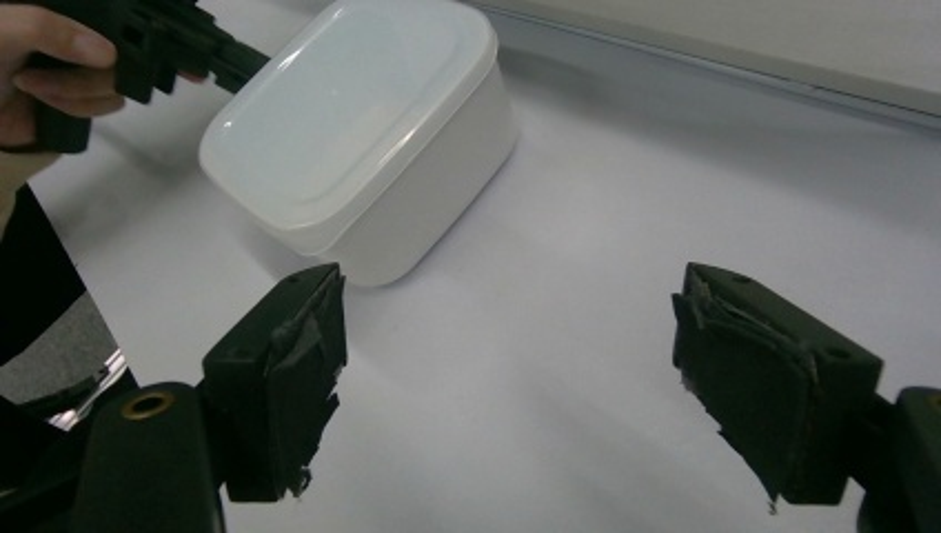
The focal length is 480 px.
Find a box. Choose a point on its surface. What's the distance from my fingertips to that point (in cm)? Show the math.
Where the fingertips would meet: at (507, 294), depth ≈ 11.2 cm
Box: at (356, 134), depth ≈ 18.7 cm
Forward = object depth − fingertip depth = 18.7 − 11.2 = 7.5 cm
Right of the fingertips ≈ -5.3 cm
Down from the fingertips ≈ -5.8 cm
Straight-line distance = √(forward² + right² + down²) = √(7.5² + (-5.3)² + (-5.8)²) = 10.9 cm
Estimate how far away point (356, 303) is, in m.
0.23
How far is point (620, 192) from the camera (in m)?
0.21
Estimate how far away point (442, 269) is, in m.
0.22
